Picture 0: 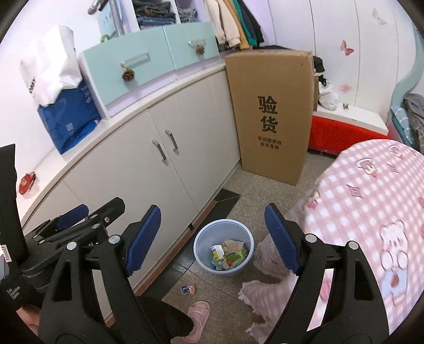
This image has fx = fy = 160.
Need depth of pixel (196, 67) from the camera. 76.2 cm
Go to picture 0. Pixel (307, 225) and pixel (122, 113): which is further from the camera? pixel (122, 113)
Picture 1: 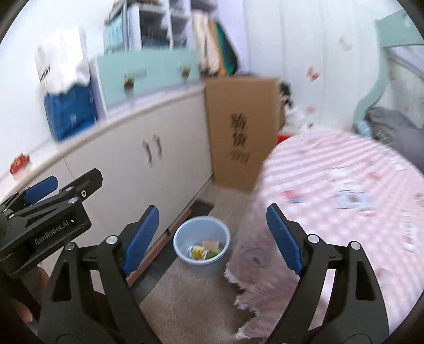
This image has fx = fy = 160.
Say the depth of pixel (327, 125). 128.0 cm
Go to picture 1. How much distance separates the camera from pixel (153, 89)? 74.8 cm
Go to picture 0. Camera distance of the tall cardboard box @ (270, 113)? 80.0 cm
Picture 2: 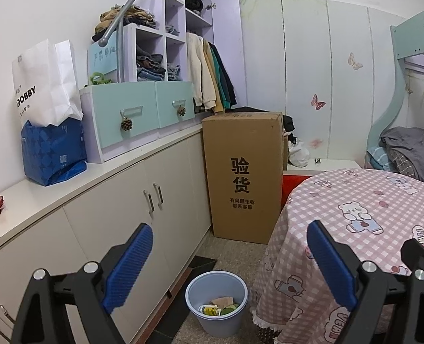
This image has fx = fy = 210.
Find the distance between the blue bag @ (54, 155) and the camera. 53.0 cm
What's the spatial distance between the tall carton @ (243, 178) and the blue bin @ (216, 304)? 70.1 cm
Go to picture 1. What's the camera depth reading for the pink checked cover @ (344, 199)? 19.2 cm
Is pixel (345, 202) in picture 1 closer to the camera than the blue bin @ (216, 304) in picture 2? yes
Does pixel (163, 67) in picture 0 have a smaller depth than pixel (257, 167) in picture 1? yes
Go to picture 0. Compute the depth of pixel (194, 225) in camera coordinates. 94.4 cm
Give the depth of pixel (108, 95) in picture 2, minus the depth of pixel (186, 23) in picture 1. -18.4 cm
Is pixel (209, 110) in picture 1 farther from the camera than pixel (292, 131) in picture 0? yes
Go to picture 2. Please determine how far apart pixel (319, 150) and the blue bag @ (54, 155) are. 180.1 cm
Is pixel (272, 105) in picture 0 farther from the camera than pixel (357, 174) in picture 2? yes
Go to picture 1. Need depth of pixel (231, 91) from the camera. 88.8 cm
